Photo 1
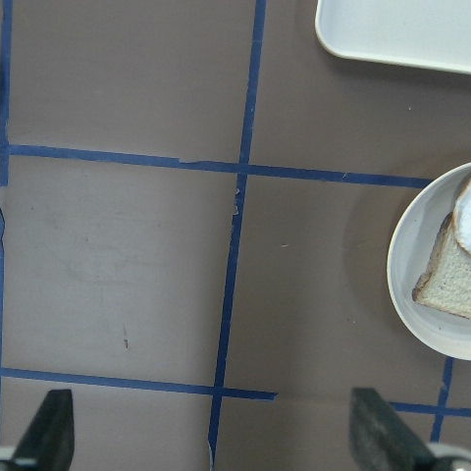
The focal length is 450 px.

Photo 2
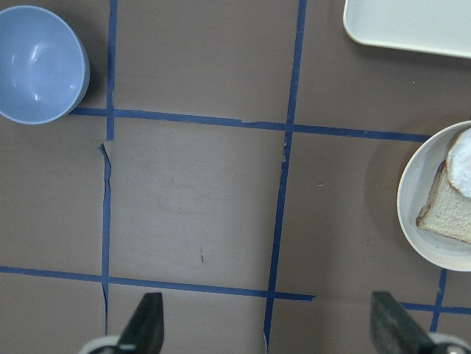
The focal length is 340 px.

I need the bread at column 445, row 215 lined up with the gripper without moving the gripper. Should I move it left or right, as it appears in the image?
left

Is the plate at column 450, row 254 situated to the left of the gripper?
no

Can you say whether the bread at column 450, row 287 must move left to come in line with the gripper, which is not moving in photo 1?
yes

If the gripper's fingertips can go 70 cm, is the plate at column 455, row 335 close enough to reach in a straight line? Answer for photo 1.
yes

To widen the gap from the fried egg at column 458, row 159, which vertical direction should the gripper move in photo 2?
down

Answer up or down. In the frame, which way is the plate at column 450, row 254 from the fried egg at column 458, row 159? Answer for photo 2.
down

